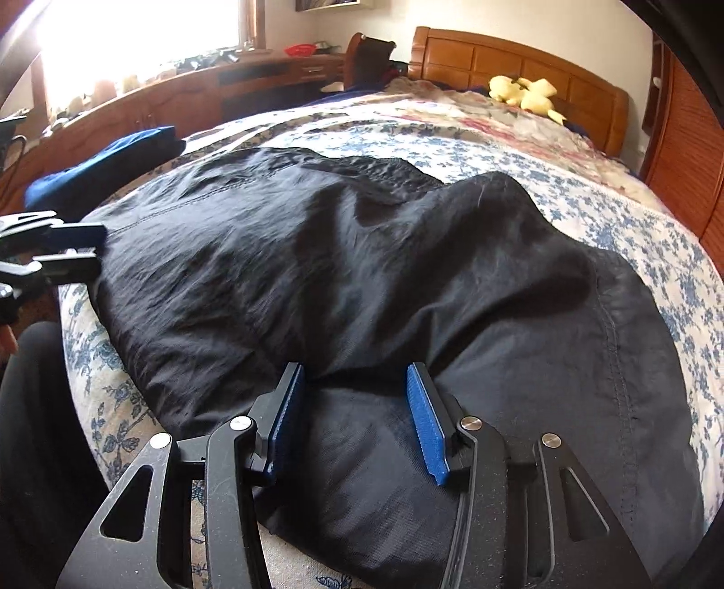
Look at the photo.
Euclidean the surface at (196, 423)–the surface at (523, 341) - 5.8 in
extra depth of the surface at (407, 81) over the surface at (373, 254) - 41.8 in
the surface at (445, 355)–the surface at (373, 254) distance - 2.4 in
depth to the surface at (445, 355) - 4.6 in
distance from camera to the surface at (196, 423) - 3.5 in
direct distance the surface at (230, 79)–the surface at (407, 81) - 37.6 in
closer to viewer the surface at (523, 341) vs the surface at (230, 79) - the surface at (523, 341)
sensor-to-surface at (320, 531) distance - 2.8 in
